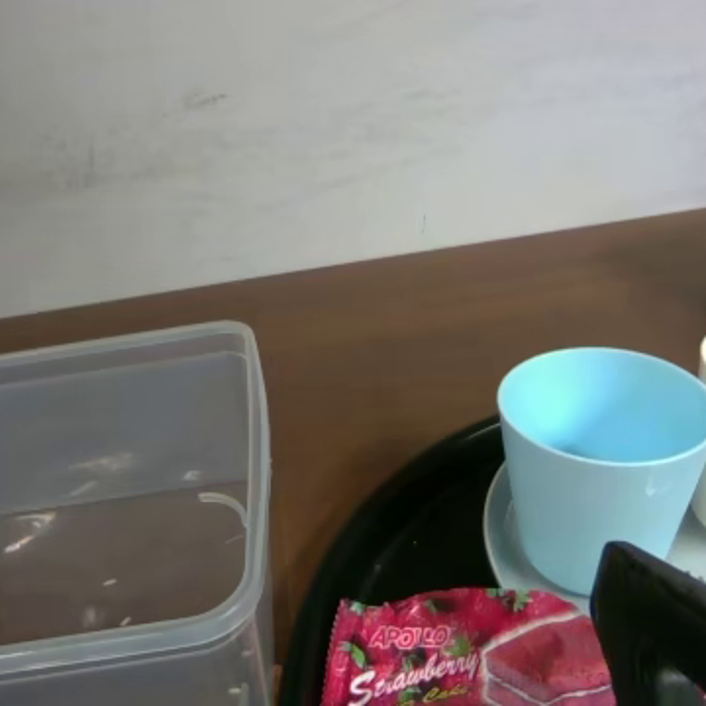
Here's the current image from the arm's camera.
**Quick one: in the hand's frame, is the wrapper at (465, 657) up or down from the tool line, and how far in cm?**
down: 13.0 centimeters

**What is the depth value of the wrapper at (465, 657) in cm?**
23.2 centimeters

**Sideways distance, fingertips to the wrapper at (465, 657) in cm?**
right: 6.5 centimeters

